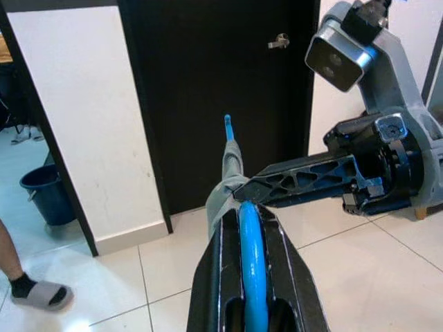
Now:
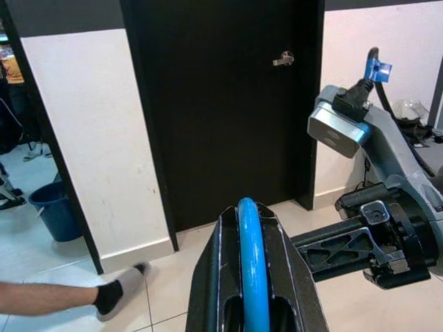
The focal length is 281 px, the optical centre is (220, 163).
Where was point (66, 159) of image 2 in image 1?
[59, 142]
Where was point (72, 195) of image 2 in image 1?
[66, 179]
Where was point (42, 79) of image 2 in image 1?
[32, 59]
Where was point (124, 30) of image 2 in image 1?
[116, 7]
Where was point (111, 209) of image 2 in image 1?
[105, 193]
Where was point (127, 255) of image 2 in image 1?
[122, 237]
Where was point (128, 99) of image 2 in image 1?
[121, 80]
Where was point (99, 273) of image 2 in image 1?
[94, 255]
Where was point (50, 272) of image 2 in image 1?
[44, 255]
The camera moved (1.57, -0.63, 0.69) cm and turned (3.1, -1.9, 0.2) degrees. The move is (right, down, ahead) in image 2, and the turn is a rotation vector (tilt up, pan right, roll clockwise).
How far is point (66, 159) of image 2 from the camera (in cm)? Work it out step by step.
Match in image 1: (59, 142)
Lens distortion: small
With the camera's turn undone = (59, 142) rotated by (-3.1, 1.9, -0.2) degrees = (71, 158)
Shift in x = 71 - 66 = 5 px, too small to triangulate
Estimated depth ≈ 102.2 cm
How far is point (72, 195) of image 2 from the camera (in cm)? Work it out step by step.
Match in image 1: (66, 179)
Lens distortion: small
With the camera's turn undone = (66, 179) rotated by (-3.1, 1.9, -0.2) degrees = (77, 194)
Shift in x = 77 - 72 = 5 px, too small to triangulate
Estimated depth ≈ 105.9 cm
